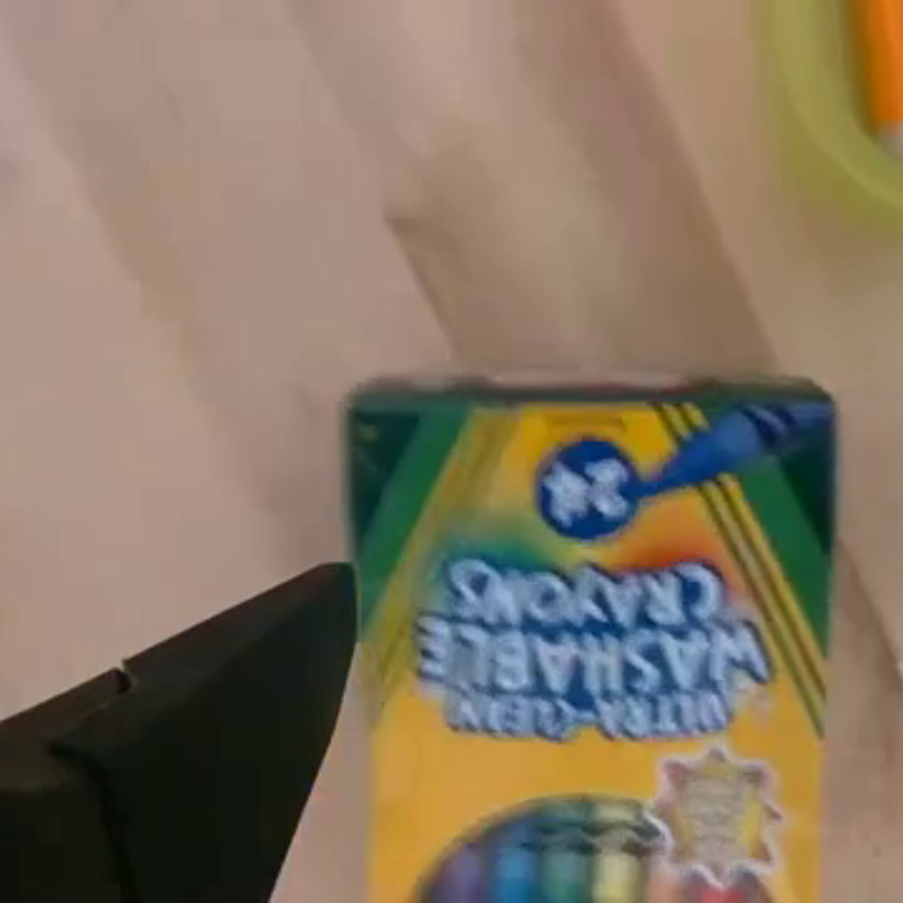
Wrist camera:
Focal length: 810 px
The lateral shift required before the jaws line up with the crayon box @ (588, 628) is 0.008 m to the left.
Only counting the approach direction, the crayon box is forward of the fingertip plane by 0.010 m.
